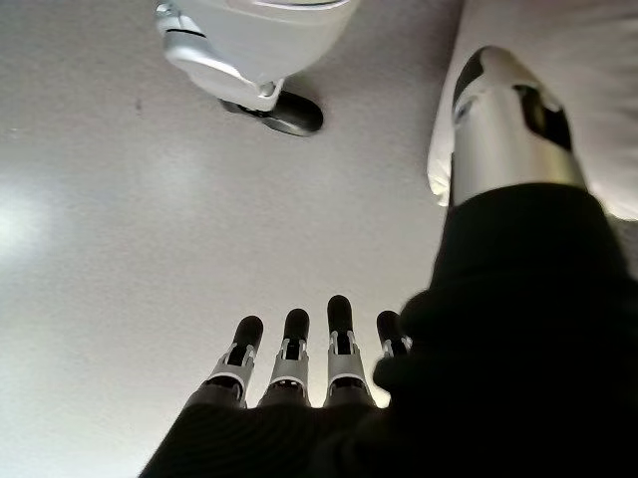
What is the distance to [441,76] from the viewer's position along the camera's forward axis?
0.509 m

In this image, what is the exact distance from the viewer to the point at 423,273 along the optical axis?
608 millimetres

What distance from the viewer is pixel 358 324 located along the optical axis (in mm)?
632

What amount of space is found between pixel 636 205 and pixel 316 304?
18.39 inches

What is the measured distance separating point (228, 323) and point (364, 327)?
0.906ft

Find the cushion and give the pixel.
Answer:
(609, 91)

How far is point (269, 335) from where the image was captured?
24.54 inches

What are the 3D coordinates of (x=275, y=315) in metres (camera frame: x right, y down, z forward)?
(-0.073, 0.147, 0.612)

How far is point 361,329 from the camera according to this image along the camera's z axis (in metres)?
0.636

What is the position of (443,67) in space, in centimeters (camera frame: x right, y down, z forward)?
(21.6, -28.9, 50.5)

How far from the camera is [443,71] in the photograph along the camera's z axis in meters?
0.507

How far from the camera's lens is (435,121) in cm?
53.1

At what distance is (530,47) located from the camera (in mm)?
336
